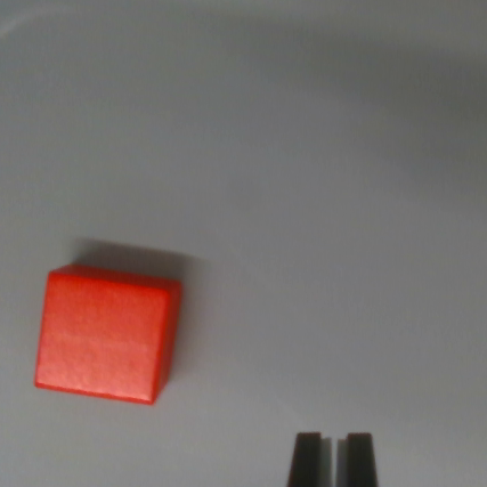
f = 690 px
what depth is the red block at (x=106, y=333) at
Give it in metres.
Its depth is about 0.257 m.

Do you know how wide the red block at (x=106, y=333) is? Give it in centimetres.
4.8 cm, roughly.

